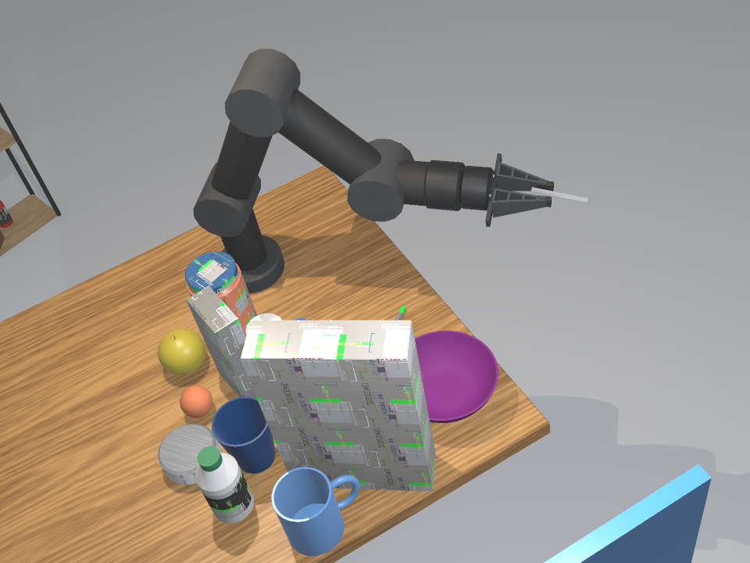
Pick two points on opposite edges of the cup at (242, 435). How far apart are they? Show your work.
True size ~ 10.8 cm
Edges: (228, 401), (258, 472)
Size in pixels = sqrt((258 - 228)**2 + (472 - 401)**2) = 77 px
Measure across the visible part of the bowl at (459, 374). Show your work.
True size ~ 13.0 cm
Edges: (452, 331), (467, 416)
Size in pixels = sqrt((467 - 452)**2 + (416 - 331)**2) = 86 px
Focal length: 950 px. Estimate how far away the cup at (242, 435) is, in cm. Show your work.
Depth = focal length * true size / size in pixels = 950 * 10.8 / 77 = 133.2 cm
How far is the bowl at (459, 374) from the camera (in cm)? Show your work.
Depth = focal length * true size / size in pixels = 950 * 13.0 / 86 = 143.6 cm
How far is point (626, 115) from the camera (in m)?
3.064
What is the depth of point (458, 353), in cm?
140.7
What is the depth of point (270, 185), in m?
3.087
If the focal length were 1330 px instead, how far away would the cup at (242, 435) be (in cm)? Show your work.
Depth = focal length * true size / size in pixels = 1330 * 10.8 / 77 = 186.5 cm
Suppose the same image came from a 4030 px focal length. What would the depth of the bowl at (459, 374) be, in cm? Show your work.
Depth = focal length * true size / size in pixels = 4030 * 13.0 / 86 = 609.2 cm
